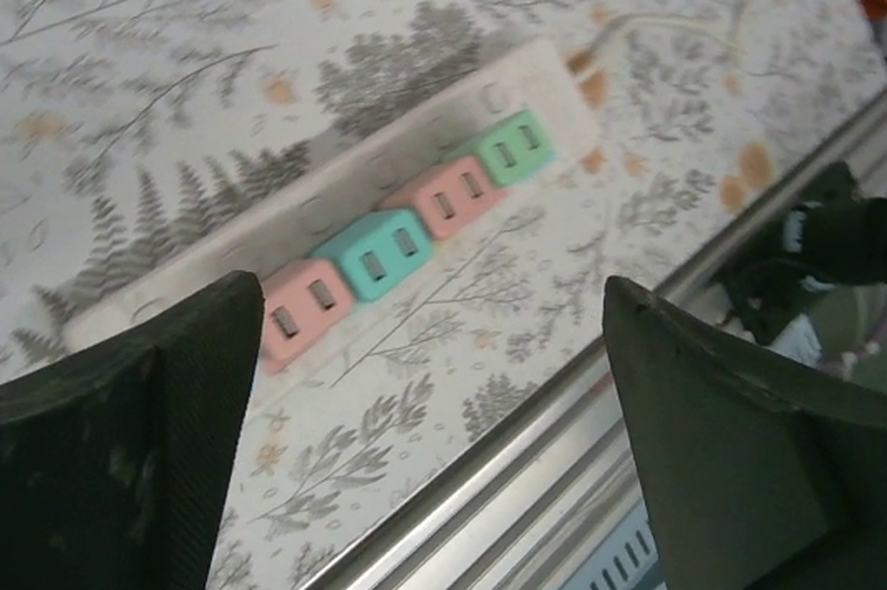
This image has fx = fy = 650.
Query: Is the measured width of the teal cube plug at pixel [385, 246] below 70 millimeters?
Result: yes
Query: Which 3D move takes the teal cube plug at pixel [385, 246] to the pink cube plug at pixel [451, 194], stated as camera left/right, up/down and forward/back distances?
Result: 28 millimeters right, then 21 millimeters up, then 19 millimeters forward
